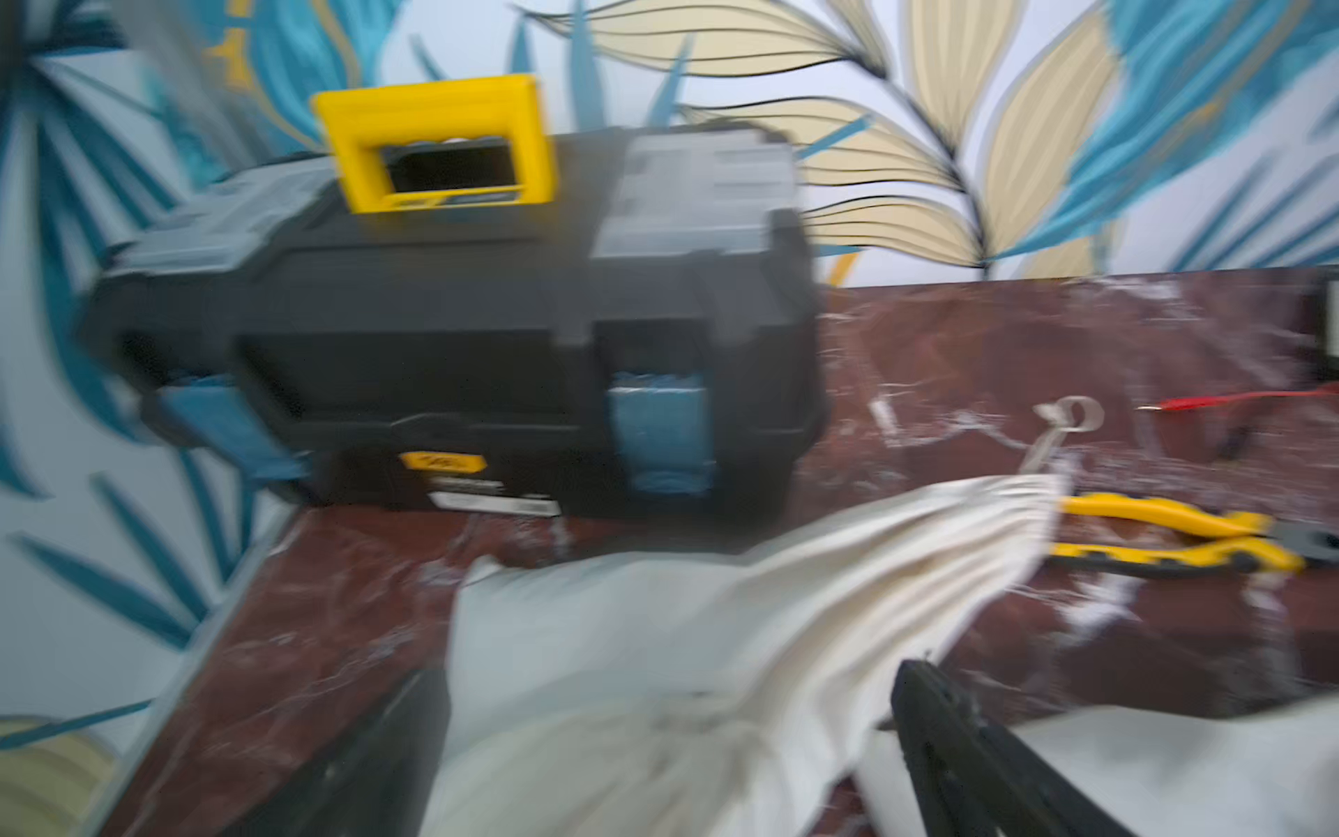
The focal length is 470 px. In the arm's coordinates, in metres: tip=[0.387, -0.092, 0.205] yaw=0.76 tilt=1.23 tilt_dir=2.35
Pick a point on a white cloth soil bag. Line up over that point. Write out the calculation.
White cloth soil bag: pixel (671, 690)
Going straight down, the gripper lands at: (679, 761)
Error right in the image ≈ -0.003 m
Error up in the image ≈ 0.024 m
Image right, in the arm's axes = (cos(yaw), sin(yaw)) = (cos(0.76), sin(0.76)) = (0.725, 0.689)
Image up, in the arm's axes = (-sin(yaw), cos(yaw)) = (-0.689, 0.725)
Move = error right × image right + error up × image up = -0.003 × (0.725, 0.689) + 0.024 × (-0.689, 0.725) = (-0.019, 0.015) m
Goal = tip + move = (0.387, -0.092) + (-0.019, 0.015) = (0.368, -0.077) m
Distance to move = √((-0.019)² + 0.015²) = 0.024 m
Lined up before the move (within 0.02 m)? 0.024 ≥ 0.02, so no
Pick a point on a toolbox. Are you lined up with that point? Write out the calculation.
Toolbox: pixel (509, 318)
Going straight down, the gripper lands at: (679, 761)
Error right in the image ≈ -0.072 m
Error up in the image ≈ 0.147 m
Image right, in the arm's axes = (cos(yaw), sin(yaw)) = (cos(0.76), sin(0.76)) = (0.725, 0.689)
Image up, in the arm's axes = (-sin(yaw), cos(yaw)) = (-0.689, 0.725)
Move = error right × image right + error up × image up = -0.072 × (0.725, 0.689) + 0.147 × (-0.689, 0.725) = (-0.153, 0.057) m
Goal = tip + move = (0.387, -0.092) + (-0.153, 0.057) = (0.234, -0.035) m
Distance to move = √((-0.153)² + 0.057²) = 0.163 m
Lined up (within 0.02 m)? 0.163 ≥ 0.02, so no
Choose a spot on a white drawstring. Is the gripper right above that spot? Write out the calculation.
White drawstring: pixel (1057, 413)
Going straight down, the gripper lands at: (679, 761)
Error right in the image ≈ 0.290 m
Error up in the image ≈ 0.218 m
Image right, in the arm's axes = (cos(yaw), sin(yaw)) = (cos(0.76), sin(0.76)) = (0.725, 0.689)
Image up, in the arm's axes = (-sin(yaw), cos(yaw)) = (-0.689, 0.725)
Move = error right × image right + error up × image up = 0.290 × (0.725, 0.689) + 0.218 × (-0.689, 0.725) = (0.060, 0.358) m
Goal = tip + move = (0.387, -0.092) + (0.060, 0.358) = (0.447, 0.266) m
Distance to move = √(0.060² + 0.358²) = 0.363 m
Lined up (within 0.02 m)? 0.363 ≥ 0.02, so no
